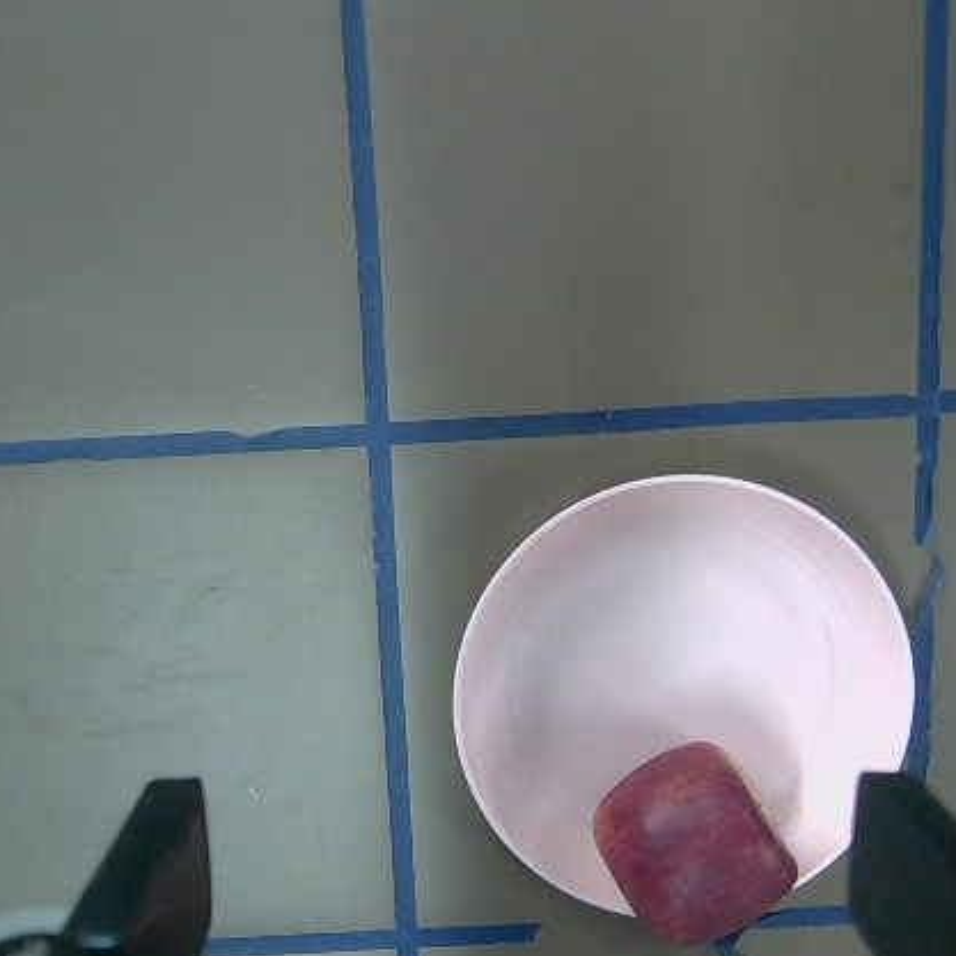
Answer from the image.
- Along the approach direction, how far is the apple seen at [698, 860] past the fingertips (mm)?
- About 243 mm
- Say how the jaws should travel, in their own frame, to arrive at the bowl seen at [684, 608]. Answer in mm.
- Right 85 mm, down 54 mm and forward 315 mm
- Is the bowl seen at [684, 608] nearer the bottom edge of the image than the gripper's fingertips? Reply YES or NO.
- NO
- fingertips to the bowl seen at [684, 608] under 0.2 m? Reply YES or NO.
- NO
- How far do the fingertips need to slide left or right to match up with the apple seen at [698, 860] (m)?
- Right 0.081 m
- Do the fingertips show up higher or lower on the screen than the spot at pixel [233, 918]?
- Higher
